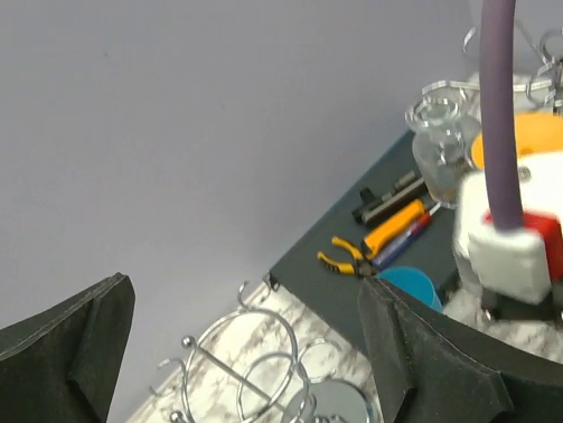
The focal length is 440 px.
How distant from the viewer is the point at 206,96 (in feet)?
2.286

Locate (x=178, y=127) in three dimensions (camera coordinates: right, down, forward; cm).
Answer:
(-16.2, -13.3, 69.0)

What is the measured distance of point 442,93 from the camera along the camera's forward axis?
419 millimetres

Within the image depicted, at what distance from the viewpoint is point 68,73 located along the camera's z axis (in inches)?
23.12

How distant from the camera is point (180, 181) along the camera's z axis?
72.1cm

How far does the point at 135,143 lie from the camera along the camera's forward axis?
2.178 ft

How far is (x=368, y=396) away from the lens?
2.017 ft

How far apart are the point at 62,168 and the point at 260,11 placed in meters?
0.384

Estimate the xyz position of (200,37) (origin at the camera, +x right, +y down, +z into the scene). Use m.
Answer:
(-0.121, -0.261, 0.663)

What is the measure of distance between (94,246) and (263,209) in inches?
11.93

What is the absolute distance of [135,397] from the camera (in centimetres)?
81.8

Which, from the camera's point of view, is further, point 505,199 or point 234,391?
point 234,391

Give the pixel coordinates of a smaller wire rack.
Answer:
(251, 403)

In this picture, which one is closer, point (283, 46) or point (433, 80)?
point (283, 46)

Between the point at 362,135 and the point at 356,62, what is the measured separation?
0.141 metres

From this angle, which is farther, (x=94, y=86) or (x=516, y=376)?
(x=94, y=86)

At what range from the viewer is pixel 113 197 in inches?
26.46

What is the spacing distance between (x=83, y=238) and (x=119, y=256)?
6.6 cm
